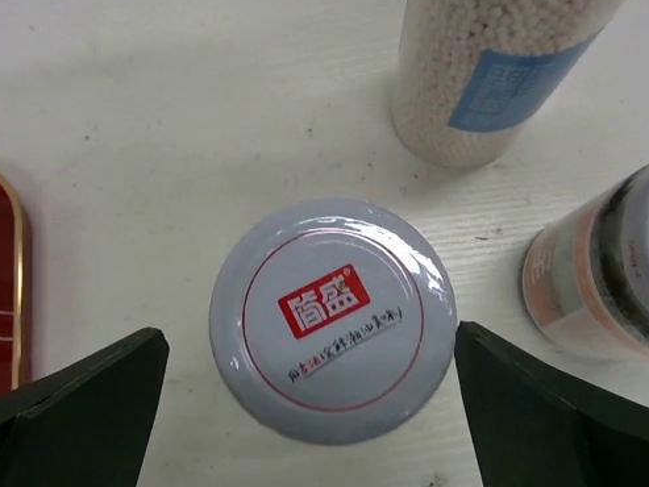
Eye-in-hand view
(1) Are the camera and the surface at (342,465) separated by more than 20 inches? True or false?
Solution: False
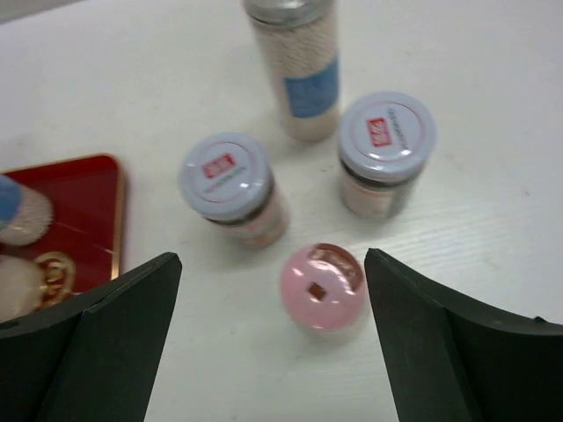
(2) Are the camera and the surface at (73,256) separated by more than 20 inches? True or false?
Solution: False
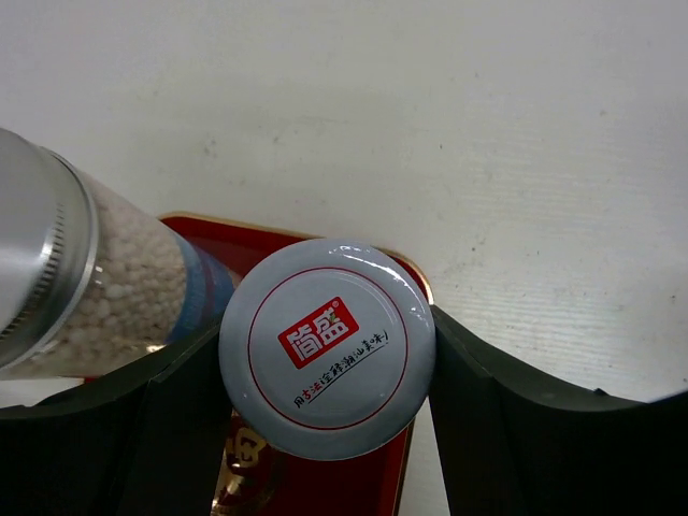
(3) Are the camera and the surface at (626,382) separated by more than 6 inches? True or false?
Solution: True
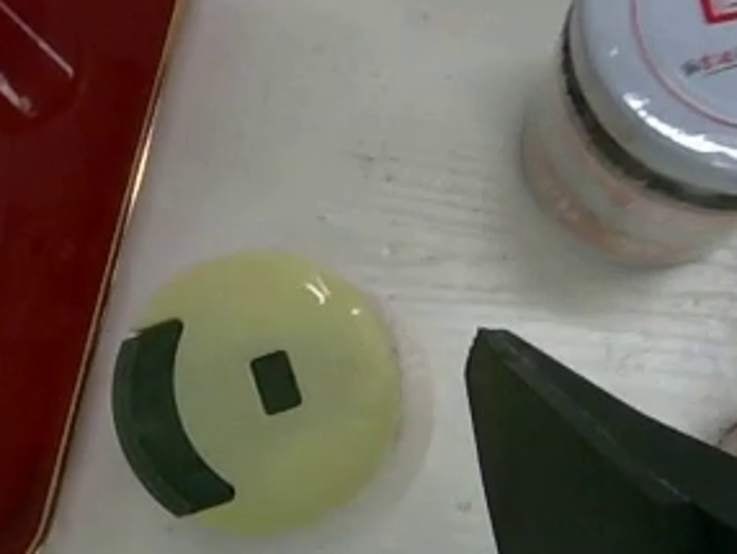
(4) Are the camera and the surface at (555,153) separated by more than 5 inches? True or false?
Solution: True
